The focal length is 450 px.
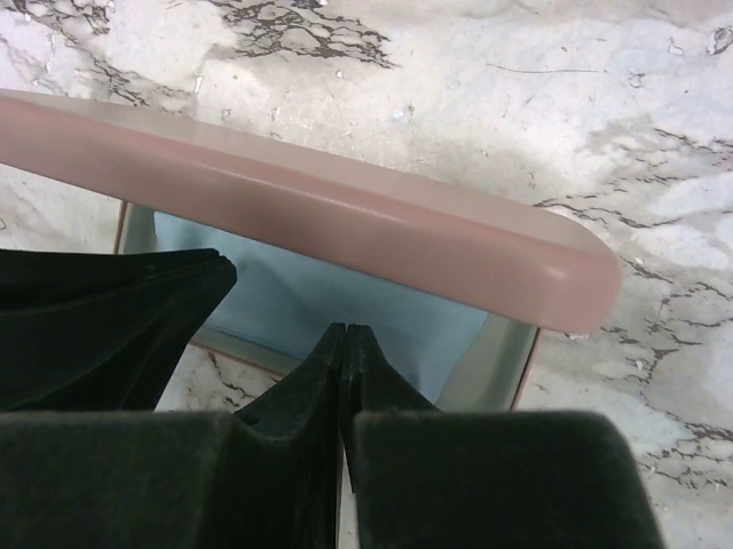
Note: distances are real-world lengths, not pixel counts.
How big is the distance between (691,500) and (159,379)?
7.17 inches

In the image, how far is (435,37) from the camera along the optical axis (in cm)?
15.6

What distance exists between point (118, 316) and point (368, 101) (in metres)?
0.11

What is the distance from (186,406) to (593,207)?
0.591 ft

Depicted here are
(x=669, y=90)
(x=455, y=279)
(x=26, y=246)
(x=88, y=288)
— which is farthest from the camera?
(x=26, y=246)

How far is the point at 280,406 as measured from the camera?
8.1 centimetres

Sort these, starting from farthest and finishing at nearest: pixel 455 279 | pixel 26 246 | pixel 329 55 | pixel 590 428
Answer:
pixel 26 246 → pixel 329 55 → pixel 455 279 → pixel 590 428

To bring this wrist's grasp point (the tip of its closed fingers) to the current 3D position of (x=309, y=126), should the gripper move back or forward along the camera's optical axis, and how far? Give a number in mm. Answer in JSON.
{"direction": "forward", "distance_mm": 21}

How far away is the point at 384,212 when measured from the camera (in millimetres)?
83

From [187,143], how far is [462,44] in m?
0.11

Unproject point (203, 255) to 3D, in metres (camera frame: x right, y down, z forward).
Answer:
(-0.056, -0.007, 0.152)

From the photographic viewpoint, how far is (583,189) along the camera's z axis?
15.0cm

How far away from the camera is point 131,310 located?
0.367 ft

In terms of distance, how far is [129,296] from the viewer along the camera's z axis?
114mm

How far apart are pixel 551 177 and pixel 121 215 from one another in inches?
6.50

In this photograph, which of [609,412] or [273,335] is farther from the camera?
[273,335]

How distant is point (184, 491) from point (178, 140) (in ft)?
0.28

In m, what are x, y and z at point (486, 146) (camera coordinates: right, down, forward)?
(0.041, -0.045, 0.156)

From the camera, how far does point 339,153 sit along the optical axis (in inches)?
6.63

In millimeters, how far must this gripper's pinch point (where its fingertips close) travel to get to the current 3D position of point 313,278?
33

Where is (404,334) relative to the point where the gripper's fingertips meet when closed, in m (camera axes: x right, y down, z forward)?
(0.020, 0.003, 0.019)

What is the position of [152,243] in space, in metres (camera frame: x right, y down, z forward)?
(-0.090, -0.014, 0.188)

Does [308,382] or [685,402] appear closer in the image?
[308,382]

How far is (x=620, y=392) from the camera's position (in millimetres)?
153

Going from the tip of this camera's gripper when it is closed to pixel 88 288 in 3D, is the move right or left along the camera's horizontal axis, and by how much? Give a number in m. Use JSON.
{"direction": "left", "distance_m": 0.061}

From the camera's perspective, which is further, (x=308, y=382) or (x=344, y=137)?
(x=344, y=137)

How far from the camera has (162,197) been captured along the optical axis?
96 mm
